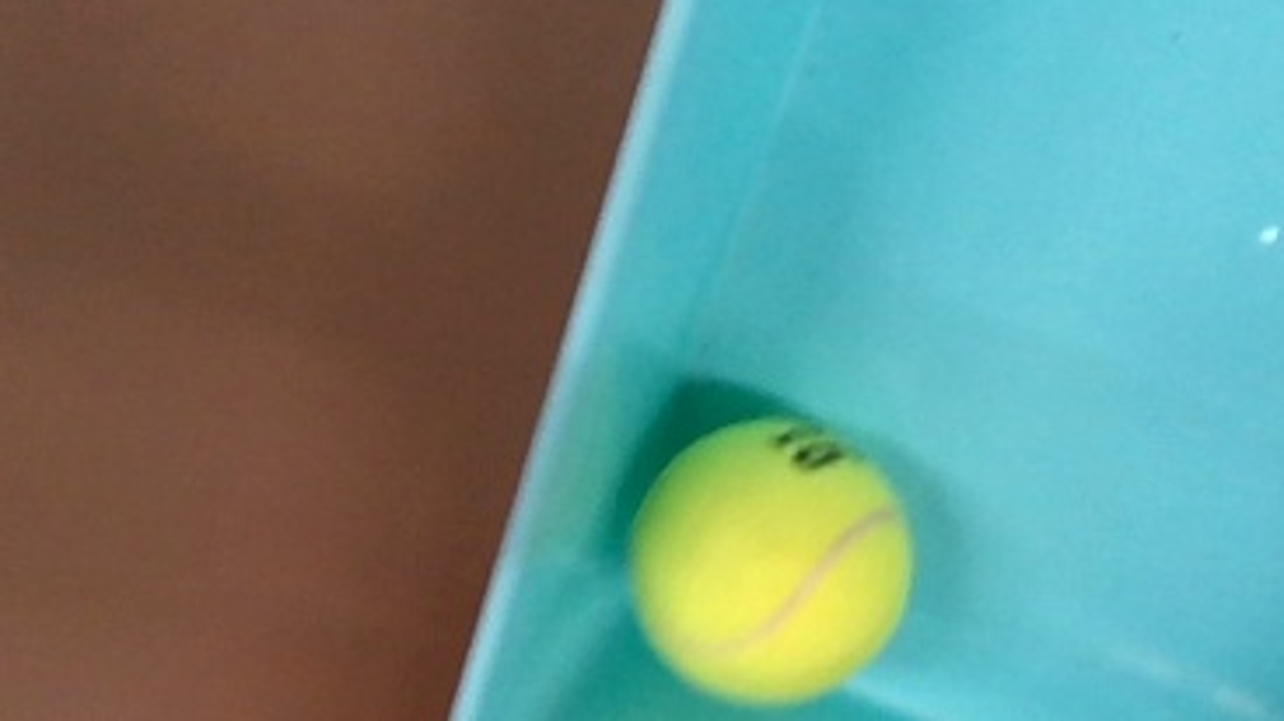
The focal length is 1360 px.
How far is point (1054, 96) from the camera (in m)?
0.29
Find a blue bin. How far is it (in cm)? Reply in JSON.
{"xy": [1198, 113], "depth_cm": 28.8}
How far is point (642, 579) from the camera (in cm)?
31.4
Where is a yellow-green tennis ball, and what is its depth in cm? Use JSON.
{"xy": [771, 554], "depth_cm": 29.5}
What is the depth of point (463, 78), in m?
0.33
